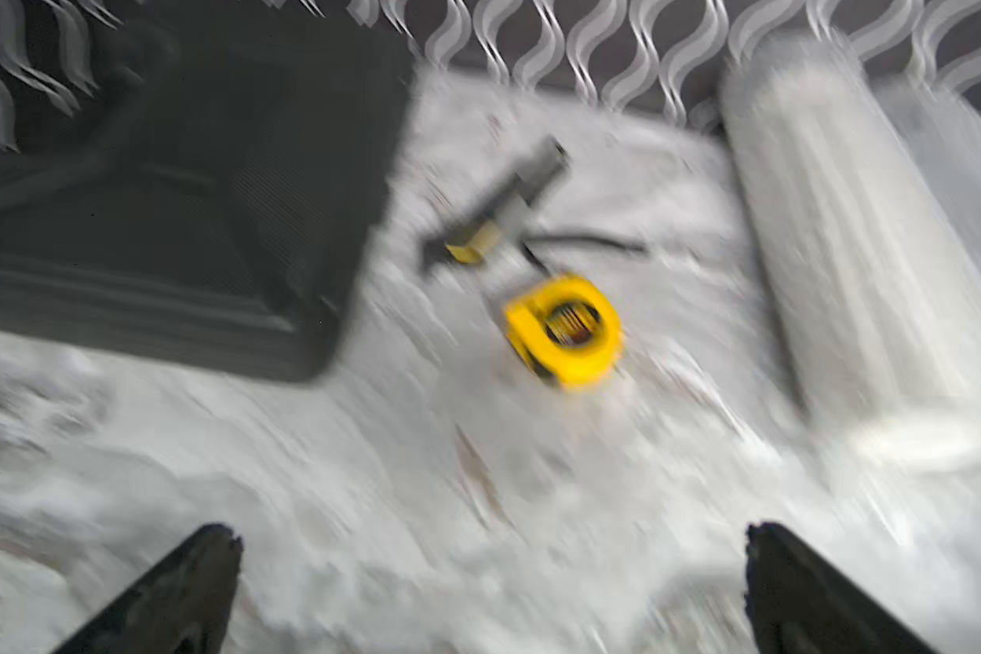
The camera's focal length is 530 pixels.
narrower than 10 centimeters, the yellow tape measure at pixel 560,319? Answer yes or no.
Yes.
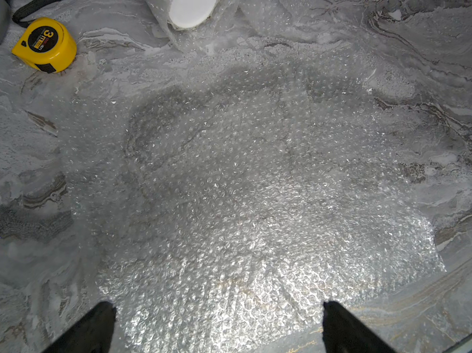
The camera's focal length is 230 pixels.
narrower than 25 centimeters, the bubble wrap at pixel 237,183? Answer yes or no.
No.
